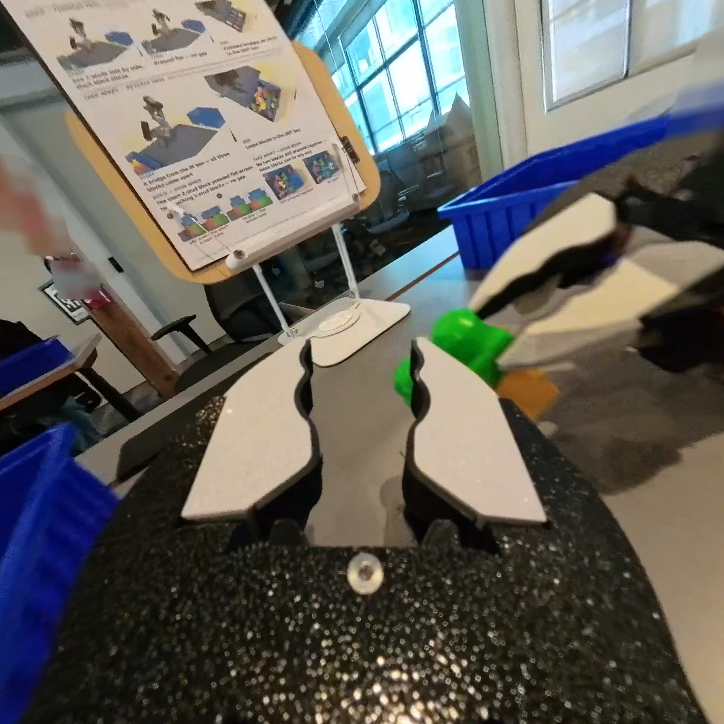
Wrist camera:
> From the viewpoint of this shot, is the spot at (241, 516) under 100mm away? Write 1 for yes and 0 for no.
1
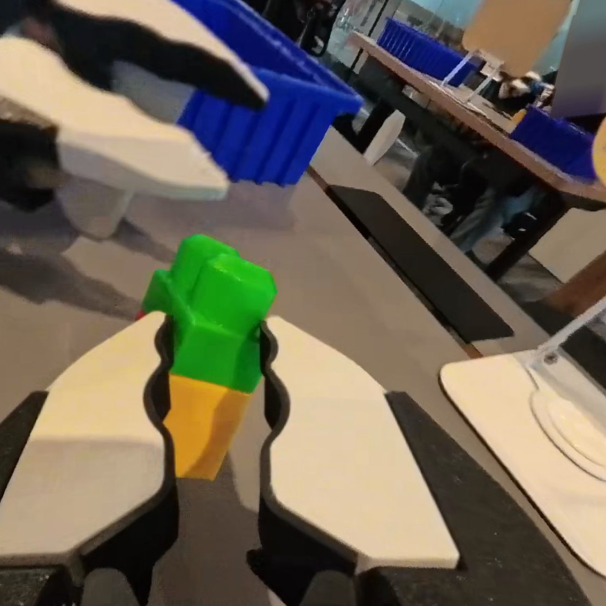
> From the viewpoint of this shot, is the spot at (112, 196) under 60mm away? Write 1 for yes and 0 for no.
0
